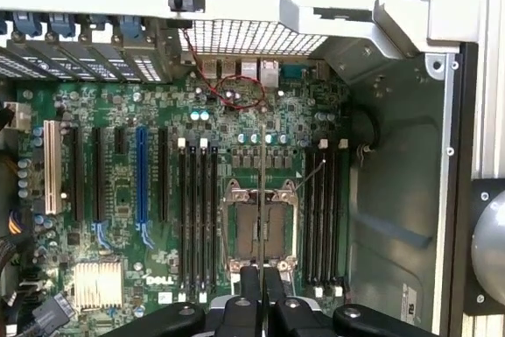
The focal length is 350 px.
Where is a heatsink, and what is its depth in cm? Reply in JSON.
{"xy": [98, 282], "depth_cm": 33.0}
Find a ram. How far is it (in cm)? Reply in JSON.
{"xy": [213, 200], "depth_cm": 33.8}
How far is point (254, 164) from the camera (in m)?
0.34
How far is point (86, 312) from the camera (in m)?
0.34
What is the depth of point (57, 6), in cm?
17.5
